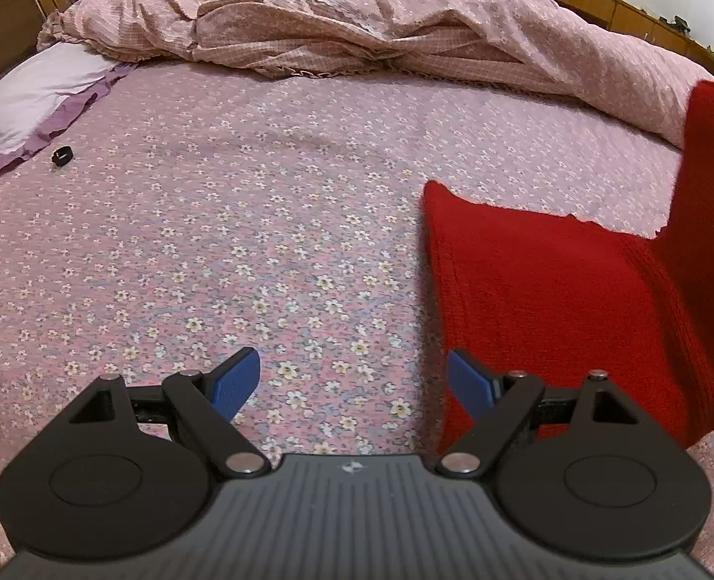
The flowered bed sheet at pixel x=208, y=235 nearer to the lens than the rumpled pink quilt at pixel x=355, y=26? yes
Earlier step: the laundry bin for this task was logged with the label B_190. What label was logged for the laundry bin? The laundry bin was logged with the label B_190.
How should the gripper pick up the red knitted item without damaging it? Pinch a fold gently, avoid snagging
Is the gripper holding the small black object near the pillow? No, it's lying on the bed.
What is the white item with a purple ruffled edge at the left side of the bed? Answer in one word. Pillow
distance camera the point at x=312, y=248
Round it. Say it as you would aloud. eleven inches
